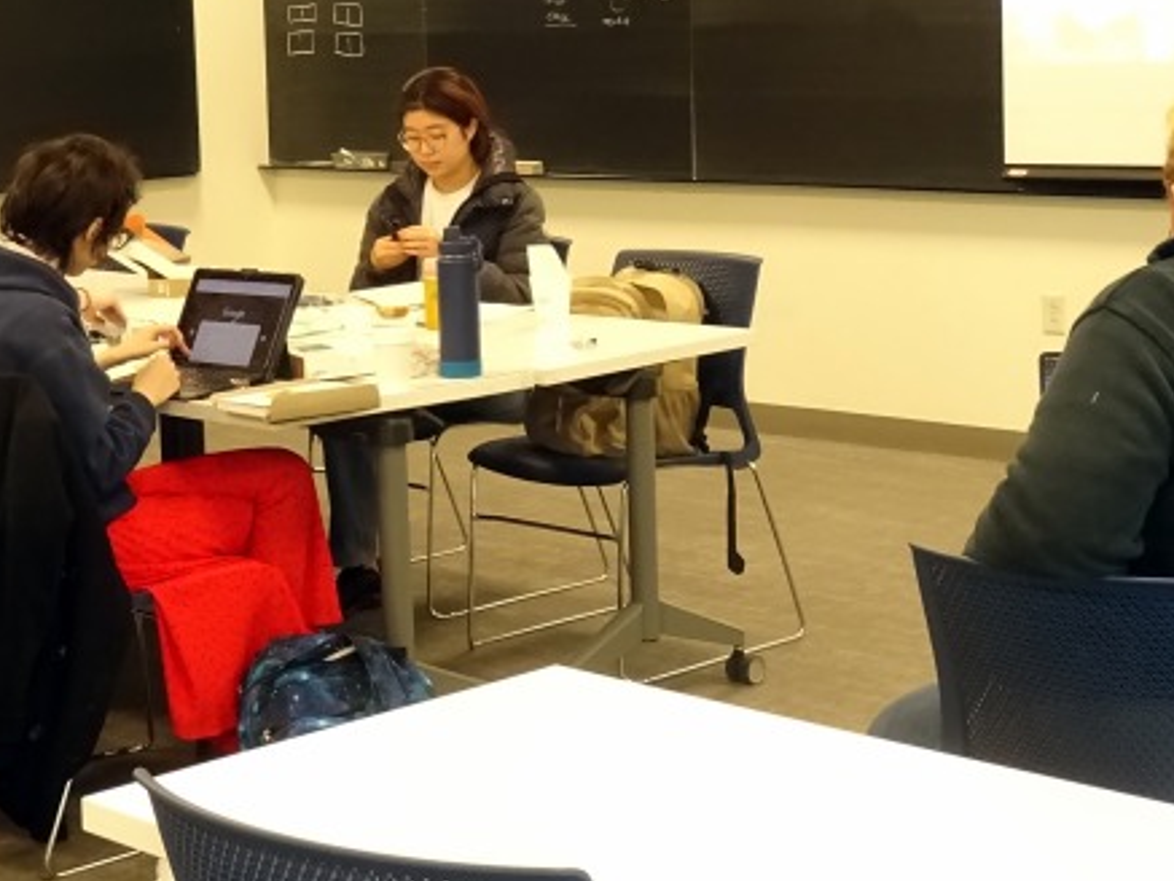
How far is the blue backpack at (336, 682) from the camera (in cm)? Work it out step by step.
Opposite edges: (237, 734), (431, 680)
Physical size ≈ 34.5 cm
Apparent size = sqrt((431 - 237)^2 + (734 - 680)^2) = 201 px
Focal length ≈ 2460 px
Distance from the camera = focal length * physical size / apparent size = 2460 * 34.5 / 201 = 422.2 cm
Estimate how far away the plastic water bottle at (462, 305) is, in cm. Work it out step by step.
Opposite edges: (458, 234), (459, 379)
Physical size ≈ 27.4 cm
Apparent size = sqrt((459 - 458)^2 + (379 - 234)^2) = 145 px
Distance from the camera = focal length * physical size / apparent size = 2460 * 27.4 / 145 = 464.9 cm
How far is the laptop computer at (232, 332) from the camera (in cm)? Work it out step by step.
Opposite edges: (176, 326), (291, 326)
Physical size ≈ 22.5 cm
Apparent size = 291 - 176 = 115 px
Distance from the camera = focal length * physical size / apparent size = 2460 * 22.5 / 115 = 481.3 cm
